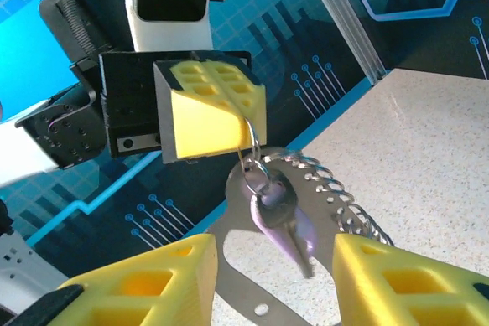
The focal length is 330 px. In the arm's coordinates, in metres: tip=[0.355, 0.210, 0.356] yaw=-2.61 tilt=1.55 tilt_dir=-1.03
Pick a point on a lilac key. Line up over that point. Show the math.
Lilac key: at (276, 218)
Spot straight below the gripper: below the picture
Offset right in the picture ≈ -0.017 m
Offset up in the picture ≈ 0.050 m
Picture right, in the arm's axes = (cos(yaw), sin(yaw)) = (cos(-2.61), sin(-2.61)) = (-0.862, -0.507)
Picture up, in the arm's axes = (-sin(yaw), cos(yaw)) = (0.507, -0.862)
Move = offset right · picture right + offset up · picture up = -0.017 · (-0.862, -0.507) + 0.050 · (0.507, -0.862) = (0.040, -0.034) m
New position = tip + move = (0.355, 0.210) + (0.040, -0.034) = (0.395, 0.176) m
Length of the move = √(0.040² + (-0.034)²) = 0.052 m
Lined up before the move (within 0.02 m)? 0.052 ≥ 0.02, so no
